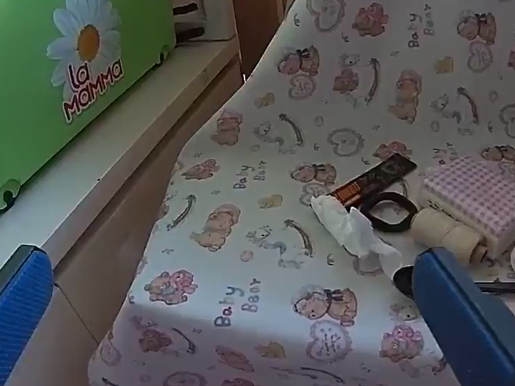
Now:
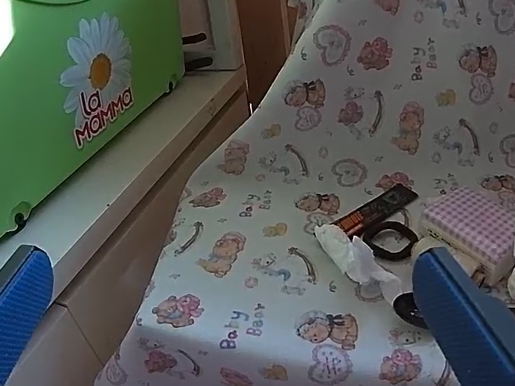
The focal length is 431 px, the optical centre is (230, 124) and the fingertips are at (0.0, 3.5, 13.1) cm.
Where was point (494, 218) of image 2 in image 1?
[496, 188]
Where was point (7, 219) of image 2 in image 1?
out of view
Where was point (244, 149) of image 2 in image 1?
[237, 119]
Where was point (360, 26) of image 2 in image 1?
out of view
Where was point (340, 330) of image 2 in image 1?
[339, 305]
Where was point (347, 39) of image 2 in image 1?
[342, 5]
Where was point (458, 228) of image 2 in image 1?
[459, 199]
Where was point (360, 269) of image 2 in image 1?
[358, 242]
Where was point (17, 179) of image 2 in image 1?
[5, 156]
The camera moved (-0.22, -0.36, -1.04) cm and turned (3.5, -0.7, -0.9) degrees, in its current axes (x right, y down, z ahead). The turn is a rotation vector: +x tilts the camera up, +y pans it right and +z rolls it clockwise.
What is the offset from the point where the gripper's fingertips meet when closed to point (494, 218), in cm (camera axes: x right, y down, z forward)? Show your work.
Same point in image 1: (496, 188)
Lens distortion: too large to triangulate
Estimated depth ≈ 25.1 cm
Right of the camera ≈ 18.1 cm
Down from the camera ≈ 6.4 cm
Offset = (right, down, depth) - fingertips = (18.1, 6.4, 25.1) - (0.0, 3.5, 13.1) = (18.1, 2.9, 12.0) cm
Would the fingertips close on that exact spot? no
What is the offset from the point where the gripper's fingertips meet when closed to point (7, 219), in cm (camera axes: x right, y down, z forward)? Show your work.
Same point in image 1: out of view, so can't triangulate
Estimated depth ≈ 31.2 cm
Right of the camera ≈ -18.2 cm
Down from the camera ≈ 7.8 cm
Offset = (right, down, depth) - fingertips = (-18.2, 7.8, 31.2) - (0.0, 3.5, 13.1) = (-18.2, 4.3, 18.1) cm
Would the fingertips close on that exact spot? no
